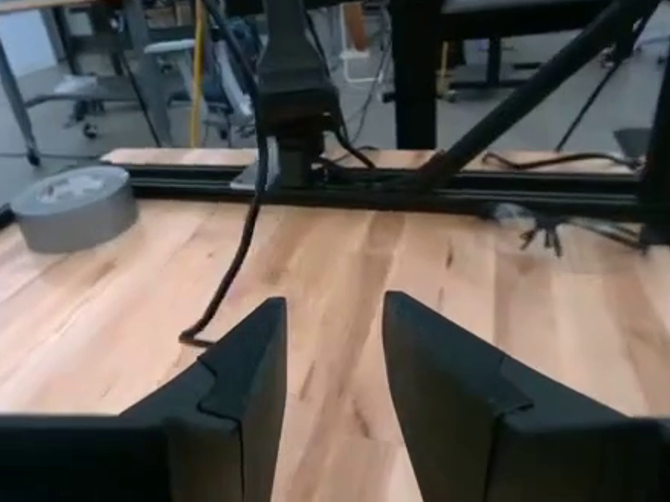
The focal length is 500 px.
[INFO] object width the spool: 125 millimetres.
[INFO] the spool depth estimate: 533 millimetres.
